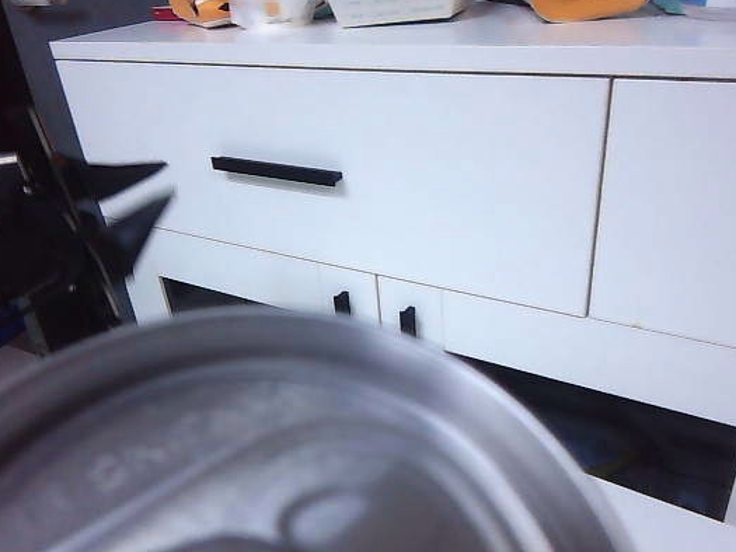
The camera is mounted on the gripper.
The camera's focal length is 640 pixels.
Q: Looking at this photo, would you say the spot at pixel (384, 122) is nearer to the camera than the spot at pixel (52, 121)? Answer yes or no.
A: Yes.
Q: Okay, the spot at pixel (485, 369) versus the spot at pixel (468, 189): which one's closer to the camera?
A: spot at pixel (468, 189)
Q: From the camera, how far is the spot at pixel (539, 307), in centimetres? Leave out the unit.
A: 53.8
Q: How far back from the lens is the spot at pixel (625, 332), in centimetres? Leave out the unit.
A: 50.7
Q: What's the depth to the spot at pixel (425, 182), in centimetres? Leave out the unit.
A: 54.0
Q: Distance of the spot at pixel (539, 307) relative to the spot at pixel (52, 121), in centimetres? Leave out the unit.
A: 138.2
